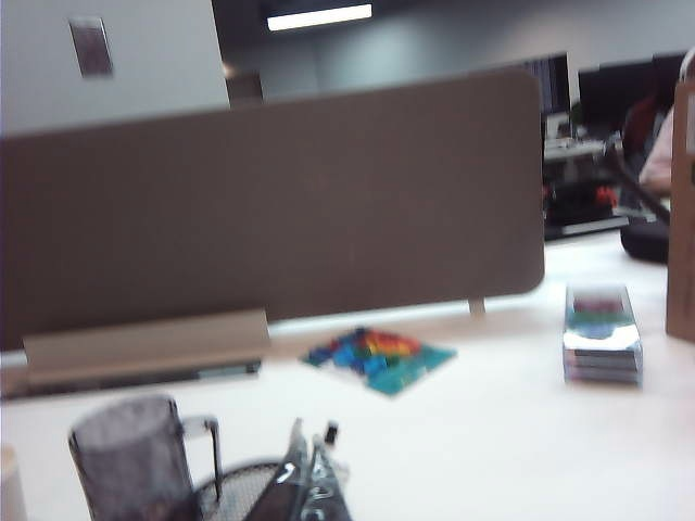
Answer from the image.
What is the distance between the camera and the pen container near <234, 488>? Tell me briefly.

Roughly 40.7 cm from the viewpoint.

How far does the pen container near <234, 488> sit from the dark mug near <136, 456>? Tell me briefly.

Around 9.4 cm.

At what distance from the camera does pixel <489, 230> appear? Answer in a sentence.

That's 72.9 cm.

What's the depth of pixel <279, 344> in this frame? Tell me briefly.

Roughly 74.2 cm from the viewpoint.

